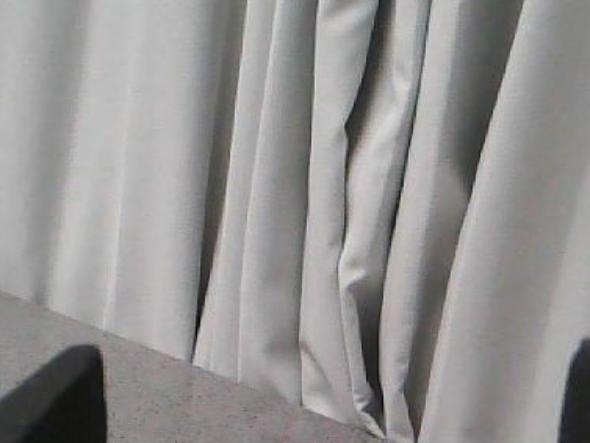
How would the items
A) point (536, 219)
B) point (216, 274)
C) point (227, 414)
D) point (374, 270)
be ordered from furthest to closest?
point (216, 274)
point (227, 414)
point (374, 270)
point (536, 219)

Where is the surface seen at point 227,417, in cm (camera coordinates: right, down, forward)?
(-5.6, 16.4, 65.9)

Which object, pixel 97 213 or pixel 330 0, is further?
pixel 97 213

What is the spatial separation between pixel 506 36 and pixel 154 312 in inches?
16.58

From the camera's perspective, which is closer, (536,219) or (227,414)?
(536,219)

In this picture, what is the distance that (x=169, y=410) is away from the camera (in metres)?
0.658

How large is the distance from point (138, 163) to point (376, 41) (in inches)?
10.34

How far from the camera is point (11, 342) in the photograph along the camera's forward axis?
74.2 centimetres

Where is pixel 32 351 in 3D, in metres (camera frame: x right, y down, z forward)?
(-0.239, 0.118, 0.730)

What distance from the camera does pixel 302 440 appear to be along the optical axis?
638 millimetres

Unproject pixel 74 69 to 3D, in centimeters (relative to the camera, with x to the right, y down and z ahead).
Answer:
(-23.0, -15.9, 81.5)

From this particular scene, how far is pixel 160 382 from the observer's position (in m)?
0.702

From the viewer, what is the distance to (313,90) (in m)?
0.646

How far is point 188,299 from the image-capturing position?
0.752 m

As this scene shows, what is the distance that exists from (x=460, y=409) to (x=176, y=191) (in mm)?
323

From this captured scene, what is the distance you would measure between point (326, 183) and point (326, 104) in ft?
0.214

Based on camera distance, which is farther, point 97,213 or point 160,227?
point 97,213

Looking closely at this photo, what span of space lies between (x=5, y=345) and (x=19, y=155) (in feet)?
0.663

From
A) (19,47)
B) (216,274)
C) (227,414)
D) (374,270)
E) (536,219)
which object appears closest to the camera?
(536,219)

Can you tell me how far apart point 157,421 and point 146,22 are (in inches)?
13.94

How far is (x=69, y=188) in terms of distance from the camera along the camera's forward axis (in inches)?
32.70

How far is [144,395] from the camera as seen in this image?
2.227 ft

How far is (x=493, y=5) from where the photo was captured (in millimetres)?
572
